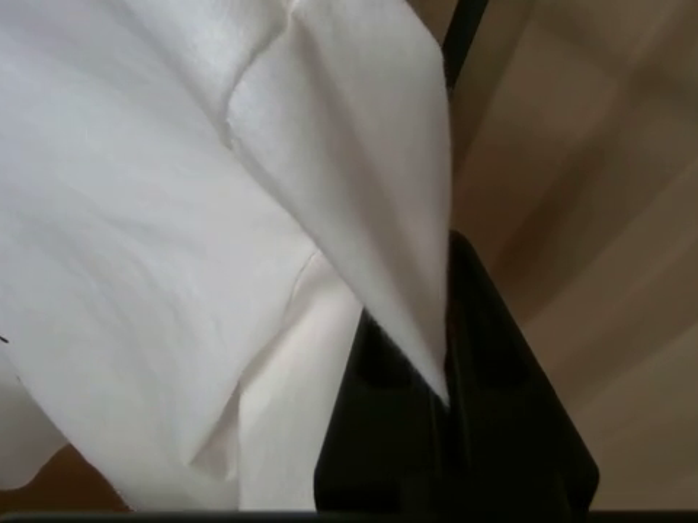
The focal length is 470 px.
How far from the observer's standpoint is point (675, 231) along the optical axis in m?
0.512

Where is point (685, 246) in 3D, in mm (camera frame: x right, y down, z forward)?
(393, -18, 512)

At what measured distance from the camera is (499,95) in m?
0.567

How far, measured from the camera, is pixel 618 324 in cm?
63.8

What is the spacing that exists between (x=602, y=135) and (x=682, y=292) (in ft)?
0.727

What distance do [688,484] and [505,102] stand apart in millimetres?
681

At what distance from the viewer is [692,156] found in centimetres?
45.9

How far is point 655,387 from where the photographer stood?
2.117 feet

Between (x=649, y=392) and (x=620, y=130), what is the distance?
0.406 meters

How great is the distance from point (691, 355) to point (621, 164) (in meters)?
0.280

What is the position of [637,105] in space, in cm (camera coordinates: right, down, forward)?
(30.9, -16.8, 47.4)

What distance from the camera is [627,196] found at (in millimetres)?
531

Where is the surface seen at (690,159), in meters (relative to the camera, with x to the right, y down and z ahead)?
(0.359, -0.108, 0.462)

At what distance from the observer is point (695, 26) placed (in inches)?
15.84

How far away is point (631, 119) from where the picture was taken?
484 mm

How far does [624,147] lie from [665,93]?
7.0cm

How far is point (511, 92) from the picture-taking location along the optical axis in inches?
22.09

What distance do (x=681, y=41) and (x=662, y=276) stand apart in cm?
27.9
